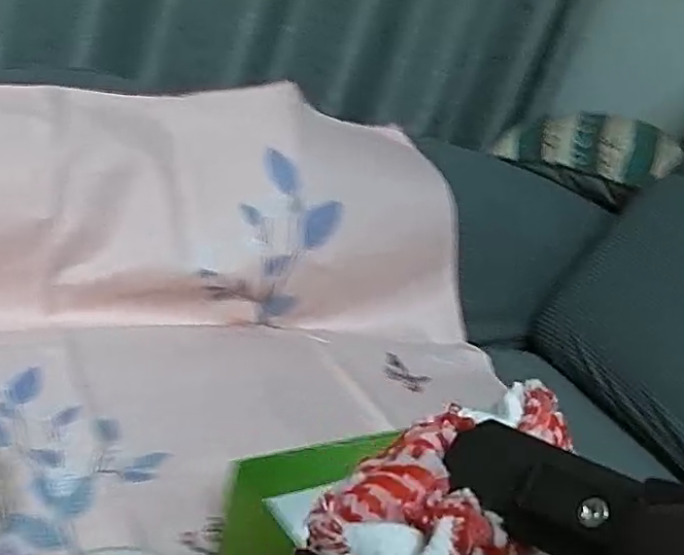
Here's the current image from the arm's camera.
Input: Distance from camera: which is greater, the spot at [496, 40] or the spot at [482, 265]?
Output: the spot at [496, 40]
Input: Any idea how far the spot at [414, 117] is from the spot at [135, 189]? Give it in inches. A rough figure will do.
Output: 33 inches
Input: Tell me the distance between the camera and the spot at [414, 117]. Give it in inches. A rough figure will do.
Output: 52 inches
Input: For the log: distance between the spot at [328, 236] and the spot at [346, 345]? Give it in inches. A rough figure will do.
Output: 5 inches
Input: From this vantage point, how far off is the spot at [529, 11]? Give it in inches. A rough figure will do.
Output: 51 inches
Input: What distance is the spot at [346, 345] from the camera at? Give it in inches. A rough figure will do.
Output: 26 inches
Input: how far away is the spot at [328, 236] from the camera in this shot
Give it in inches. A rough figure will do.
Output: 26 inches
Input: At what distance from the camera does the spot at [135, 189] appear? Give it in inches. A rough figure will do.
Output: 23 inches
